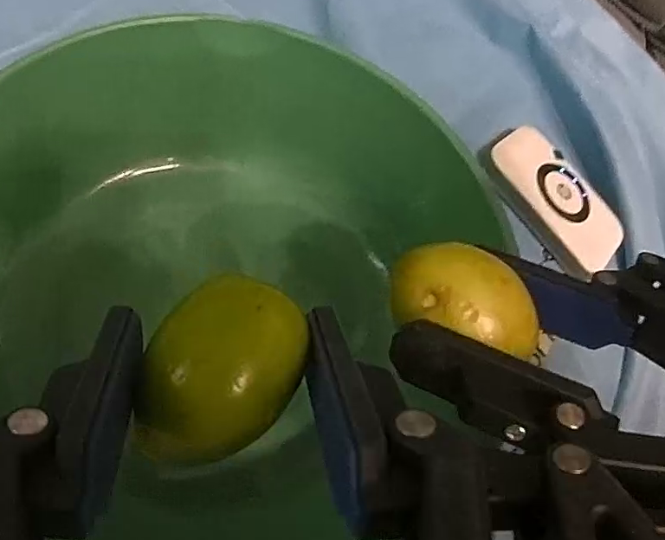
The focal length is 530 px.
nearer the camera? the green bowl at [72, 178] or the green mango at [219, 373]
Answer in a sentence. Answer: The green mango is closest.
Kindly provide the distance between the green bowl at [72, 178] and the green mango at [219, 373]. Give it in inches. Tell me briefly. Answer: 5.6 in
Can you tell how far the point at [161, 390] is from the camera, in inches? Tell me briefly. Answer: Roughly 3.9 in.
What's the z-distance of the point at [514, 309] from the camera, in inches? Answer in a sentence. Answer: It's roughly 5.2 in from the lens.
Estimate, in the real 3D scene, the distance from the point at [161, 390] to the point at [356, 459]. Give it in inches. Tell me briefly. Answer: approx 1.6 in
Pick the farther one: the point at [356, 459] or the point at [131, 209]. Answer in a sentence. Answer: The point at [131, 209] is farther.
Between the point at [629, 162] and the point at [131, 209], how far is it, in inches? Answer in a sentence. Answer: I get 12.4 in.
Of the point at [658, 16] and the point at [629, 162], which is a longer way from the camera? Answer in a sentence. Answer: The point at [658, 16] is farther.
